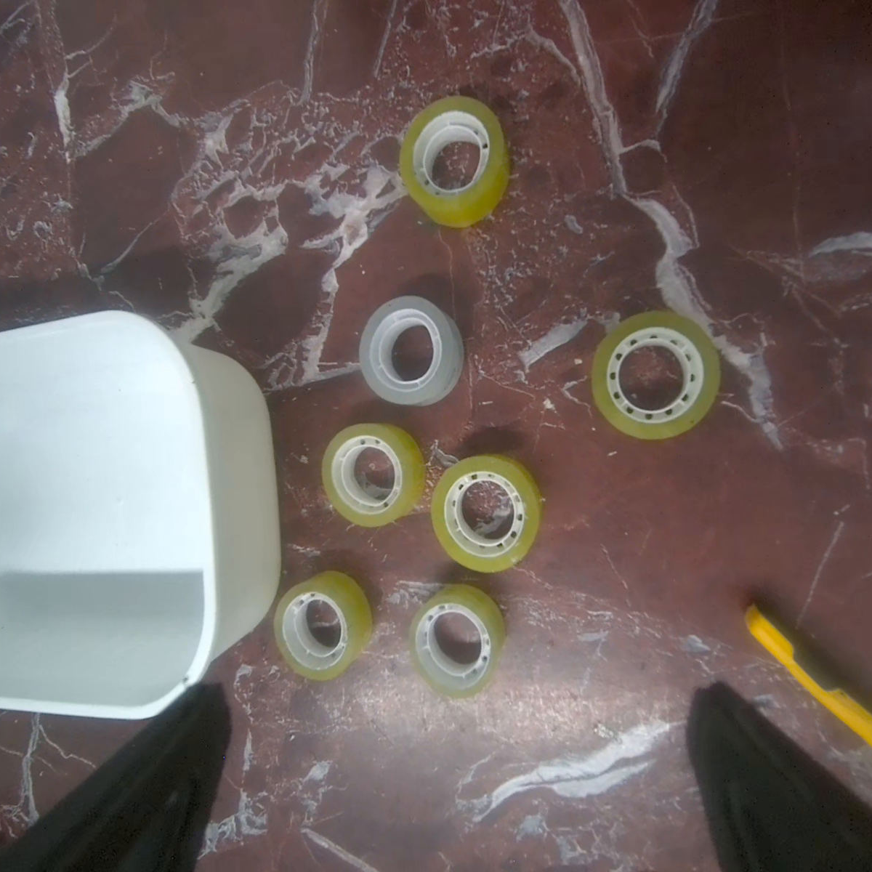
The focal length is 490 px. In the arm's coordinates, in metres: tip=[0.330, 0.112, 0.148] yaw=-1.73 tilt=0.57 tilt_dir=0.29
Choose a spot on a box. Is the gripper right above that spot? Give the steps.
Box: pixel (33, 491)
Where the gripper would land: (538, 562)
Offset right in the image ≈ -0.319 m
Offset up in the image ≈ 0.021 m
Image right, in the arm's axes = (cos(yaw), sin(yaw)) = (cos(-1.73), sin(-1.73)) = (-0.159, -0.987)
Image up, in the arm's axes = (-sin(yaw), cos(yaw)) = (0.987, -0.159)
Move = offset right · image right + offset up · image up = -0.319 · (-0.159, -0.987) + 0.021 · (0.987, -0.159) = (0.071, 0.312) m
Target = tip + move = (0.330, 0.112) + (0.071, 0.312) = (0.401, 0.424) m
Distance to move = √(0.071² + 0.312²) = 0.320 m
Lined up (within 0.02 m)? 0.320 ≥ 0.02, so no
